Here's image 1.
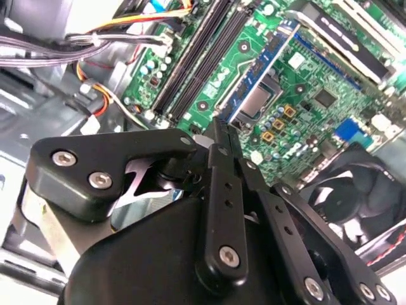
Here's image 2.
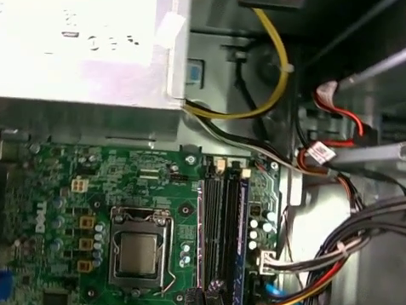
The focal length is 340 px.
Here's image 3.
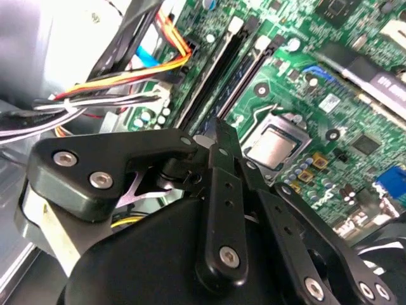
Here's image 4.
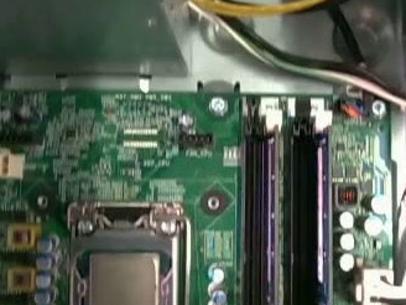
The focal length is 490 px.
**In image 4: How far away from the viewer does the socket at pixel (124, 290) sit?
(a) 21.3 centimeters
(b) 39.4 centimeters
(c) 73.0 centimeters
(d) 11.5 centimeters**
(a)

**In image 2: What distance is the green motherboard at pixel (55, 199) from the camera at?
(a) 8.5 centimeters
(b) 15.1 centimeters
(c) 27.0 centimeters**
(c)

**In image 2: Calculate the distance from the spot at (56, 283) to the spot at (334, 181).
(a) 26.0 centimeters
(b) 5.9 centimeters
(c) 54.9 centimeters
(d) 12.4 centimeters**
(a)

